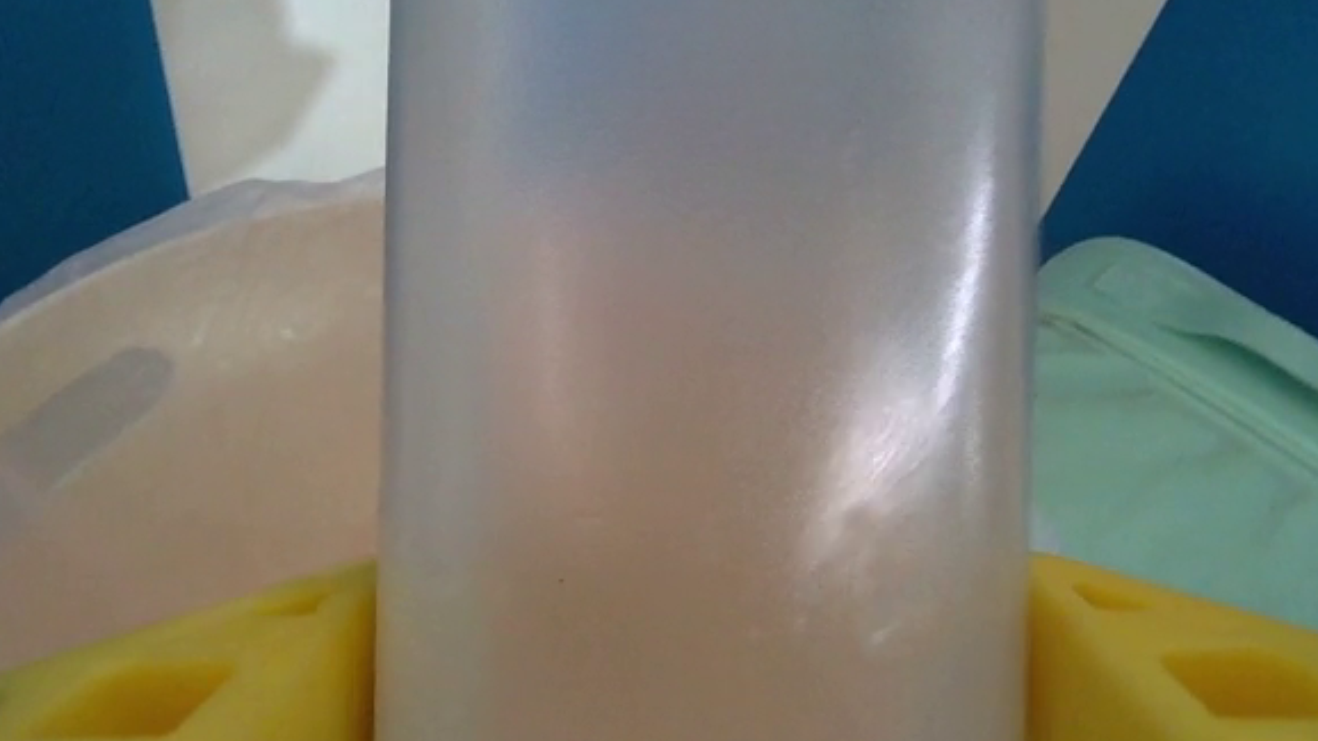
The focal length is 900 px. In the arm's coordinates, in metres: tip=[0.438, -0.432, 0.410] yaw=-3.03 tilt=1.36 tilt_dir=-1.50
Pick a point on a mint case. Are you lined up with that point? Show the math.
Mint case: pixel (1230, 406)
Spot straight below the gripper: (698, 601)
Gap right in the picture ≈ 0.266 m
Gap up in the picture ≈ 0.215 m
Picture right, in the arm's axes = (cos(yaw), sin(yaw)) = (cos(-3.03), sin(-3.03)) = (-0.994, -0.111)
Picture up, in the arm's axes = (-sin(yaw), cos(yaw)) = (0.111, -0.994)
Move = gap right · picture right + gap up · picture up = 0.266 · (-0.994, -0.111) + 0.215 · (0.111, -0.994) = (-0.241, -0.243) m
New position = tip + move = (0.438, -0.432) + (-0.241, -0.243) = (0.197, -0.675) m
Distance to move = √((-0.241)² + (-0.243)²) = 0.342 m
Lined up (within 0.02 m)? 0.342 ≥ 0.02, so no
